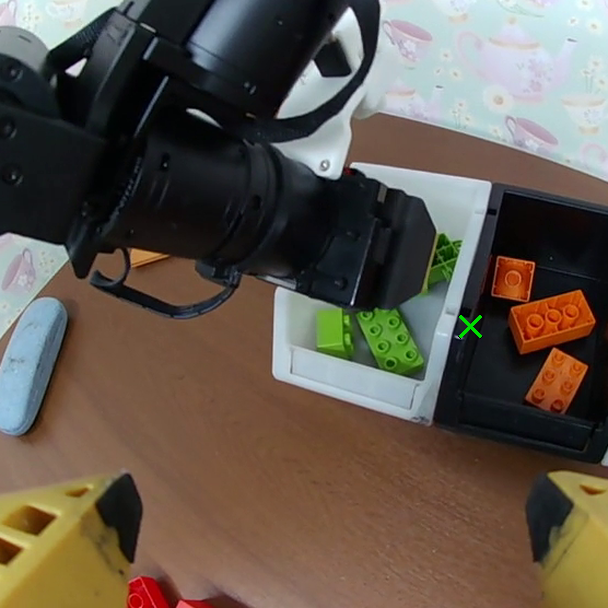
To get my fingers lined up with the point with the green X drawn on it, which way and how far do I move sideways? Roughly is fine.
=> right by 74 mm
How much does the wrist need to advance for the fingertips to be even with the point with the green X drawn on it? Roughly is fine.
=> 170 mm
